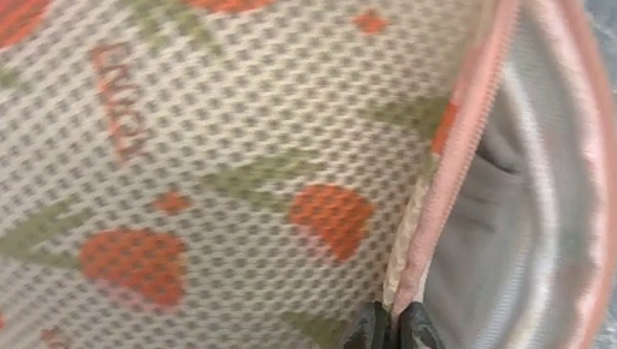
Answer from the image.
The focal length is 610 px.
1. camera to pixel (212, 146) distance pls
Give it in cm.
13.1
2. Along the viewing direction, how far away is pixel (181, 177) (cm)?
13.2
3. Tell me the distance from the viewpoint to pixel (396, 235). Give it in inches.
5.5
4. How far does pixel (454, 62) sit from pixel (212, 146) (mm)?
53
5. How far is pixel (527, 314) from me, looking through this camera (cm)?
14.9
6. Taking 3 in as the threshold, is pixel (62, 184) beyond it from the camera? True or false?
true
